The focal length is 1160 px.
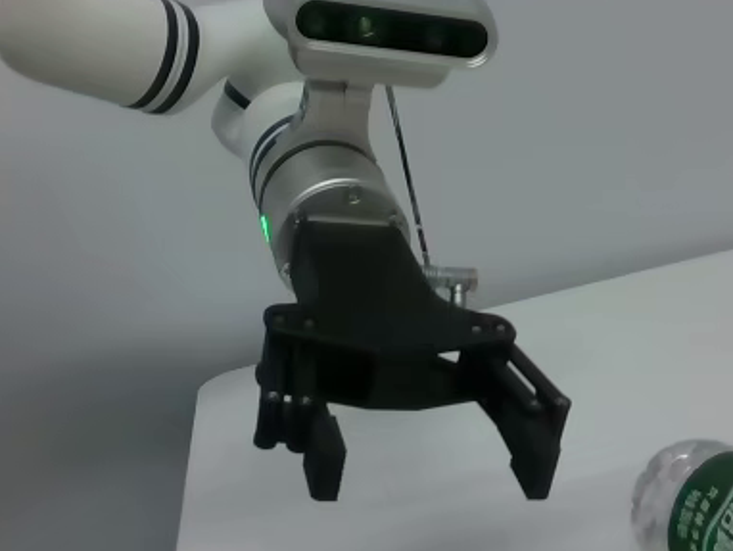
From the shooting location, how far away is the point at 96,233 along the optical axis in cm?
86.4

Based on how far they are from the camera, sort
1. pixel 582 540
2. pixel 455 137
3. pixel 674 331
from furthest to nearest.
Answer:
pixel 455 137
pixel 674 331
pixel 582 540

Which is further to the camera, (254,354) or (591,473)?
(254,354)

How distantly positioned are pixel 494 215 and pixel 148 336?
280mm

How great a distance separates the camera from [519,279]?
0.914 m

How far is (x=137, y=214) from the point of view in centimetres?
86.3

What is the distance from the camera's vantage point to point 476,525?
0.584 metres

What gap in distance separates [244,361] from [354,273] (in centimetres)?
46.0

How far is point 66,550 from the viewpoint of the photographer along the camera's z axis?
93.0cm

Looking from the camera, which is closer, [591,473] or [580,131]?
[591,473]

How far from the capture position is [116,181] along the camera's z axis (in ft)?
2.805

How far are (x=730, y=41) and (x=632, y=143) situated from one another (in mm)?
103

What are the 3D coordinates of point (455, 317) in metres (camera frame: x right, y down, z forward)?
(0.035, 0.017, 0.453)

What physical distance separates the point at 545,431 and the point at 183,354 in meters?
0.490

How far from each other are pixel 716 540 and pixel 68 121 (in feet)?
1.891

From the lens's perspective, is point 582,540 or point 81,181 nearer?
point 582,540

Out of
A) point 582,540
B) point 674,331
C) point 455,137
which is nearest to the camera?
point 582,540

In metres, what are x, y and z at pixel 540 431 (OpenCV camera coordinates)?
(0.067, 0.060, 0.452)

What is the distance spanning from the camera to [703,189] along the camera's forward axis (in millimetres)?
896

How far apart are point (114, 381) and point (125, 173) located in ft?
0.528

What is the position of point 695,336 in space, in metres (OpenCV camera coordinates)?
(0.212, 0.040, 0.749)

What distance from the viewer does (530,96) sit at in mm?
867

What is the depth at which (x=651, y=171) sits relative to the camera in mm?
890
